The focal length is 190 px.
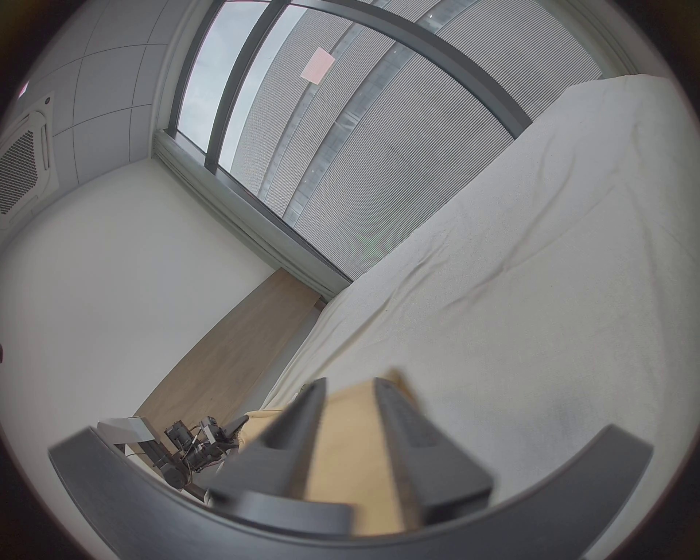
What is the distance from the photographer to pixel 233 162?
123.9 centimetres

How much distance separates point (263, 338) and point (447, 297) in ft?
3.475

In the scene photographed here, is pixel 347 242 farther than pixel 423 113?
Yes

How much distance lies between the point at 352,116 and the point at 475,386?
120.7cm

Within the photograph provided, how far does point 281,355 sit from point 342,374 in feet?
2.556

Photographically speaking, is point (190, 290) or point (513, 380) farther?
point (190, 290)

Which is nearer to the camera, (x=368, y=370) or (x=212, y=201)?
(x=368, y=370)

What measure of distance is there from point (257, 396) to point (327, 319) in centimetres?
58.0

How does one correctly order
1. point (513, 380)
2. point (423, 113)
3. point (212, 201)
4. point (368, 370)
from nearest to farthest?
point (513, 380)
point (368, 370)
point (423, 113)
point (212, 201)

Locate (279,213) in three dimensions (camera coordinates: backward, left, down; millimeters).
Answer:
(-1360, 537, -518)

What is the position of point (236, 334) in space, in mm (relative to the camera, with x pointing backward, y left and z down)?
(-979, 656, 312)

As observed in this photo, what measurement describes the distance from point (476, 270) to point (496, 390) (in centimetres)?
21.5

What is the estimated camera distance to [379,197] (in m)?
1.024

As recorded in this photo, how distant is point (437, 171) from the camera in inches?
32.87

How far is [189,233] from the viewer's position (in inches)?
45.85

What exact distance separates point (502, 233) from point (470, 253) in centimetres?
7.7

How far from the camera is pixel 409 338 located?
1.081 ft

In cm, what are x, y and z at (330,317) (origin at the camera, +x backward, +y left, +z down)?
(-104.3, 10.7, 20.2)

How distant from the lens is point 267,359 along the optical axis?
3.259 feet

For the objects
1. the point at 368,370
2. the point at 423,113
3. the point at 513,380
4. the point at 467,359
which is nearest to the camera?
the point at 513,380

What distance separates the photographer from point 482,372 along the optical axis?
16.6 centimetres

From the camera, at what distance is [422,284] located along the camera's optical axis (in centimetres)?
43.4

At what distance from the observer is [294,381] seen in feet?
2.278
